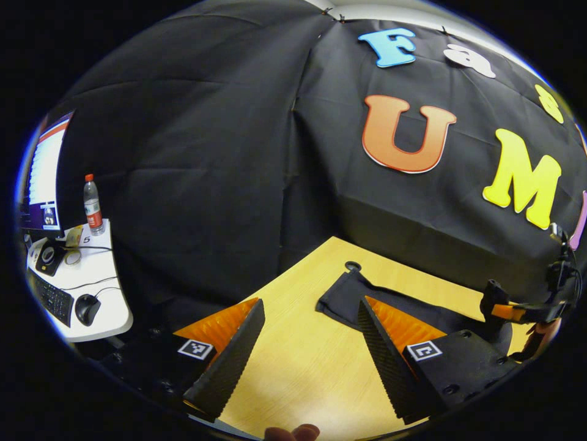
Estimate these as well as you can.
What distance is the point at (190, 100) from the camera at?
That's 45.0 cm.

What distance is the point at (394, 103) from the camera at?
That's 47.4 cm.

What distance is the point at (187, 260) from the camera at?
That's 68.5 cm.

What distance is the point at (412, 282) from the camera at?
That's 50.2 cm.

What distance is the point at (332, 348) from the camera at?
That's 28.6 cm.

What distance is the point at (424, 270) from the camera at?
That's 56.2 cm.

